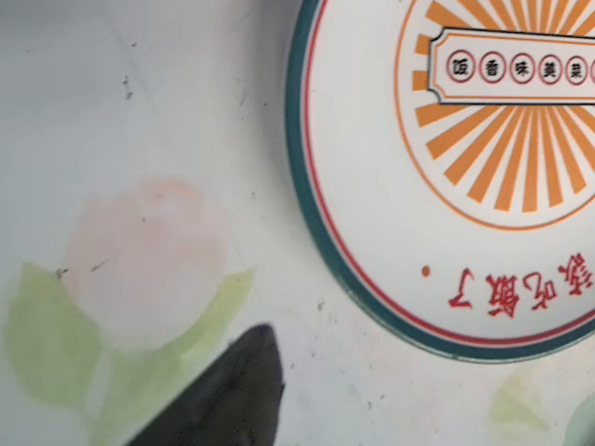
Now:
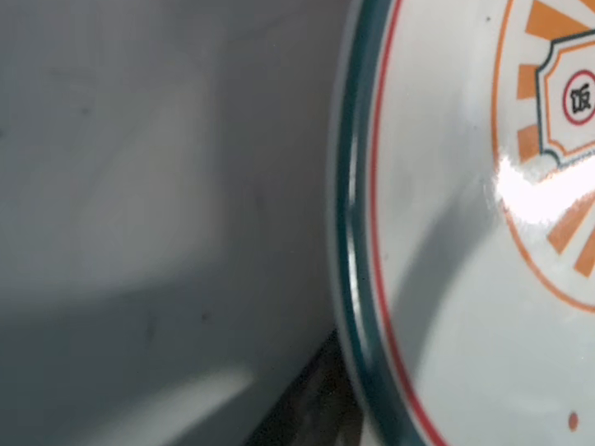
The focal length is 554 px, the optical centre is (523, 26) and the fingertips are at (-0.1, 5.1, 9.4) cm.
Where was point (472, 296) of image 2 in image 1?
[362, 149]
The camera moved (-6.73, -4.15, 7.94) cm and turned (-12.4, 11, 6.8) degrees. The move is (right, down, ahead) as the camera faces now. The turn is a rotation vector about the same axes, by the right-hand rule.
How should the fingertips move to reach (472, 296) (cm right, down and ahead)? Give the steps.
Match in image 1: (362, 149)
Lens distortion: small
Without the rotation = (362, 149) rotated by (12.4, -11, -6.8) degrees = (255, 57)
Disparity in y = 57 - 296 = -239 px
Pixels from centre = 57 - 26 = 31 px
Depth = (focal length × move down - pixels from centre × move ahead) / disparity = (554 × (-4.15) - 31 × 7.94) / (-239) = (-2299.1 - 246.14) / (-239) = -2545.24 / (-239) = 10.6 cm
Right of the camera ≈ -1.0 cm
Down from the camera ≈ 4.8 cm
From the fingertips = (right, down, depth) - fingertips = (-1.0, 4.8, 10.6) - (-0.1, 5.1, 9.4) = (-0.9, -0.3, 1.2) cm
Is that point where the fingertips would close? maybe
